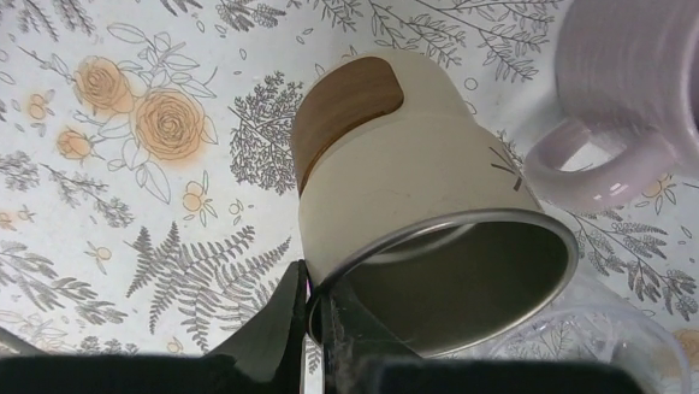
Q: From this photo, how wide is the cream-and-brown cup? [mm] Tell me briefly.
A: About 67 mm, judging by the image.
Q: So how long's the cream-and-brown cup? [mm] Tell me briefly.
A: Best guess, 103 mm.
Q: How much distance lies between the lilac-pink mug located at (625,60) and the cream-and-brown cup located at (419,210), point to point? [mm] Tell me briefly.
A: Estimated: 121 mm.
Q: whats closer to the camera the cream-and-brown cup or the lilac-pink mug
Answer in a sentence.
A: It's the cream-and-brown cup.
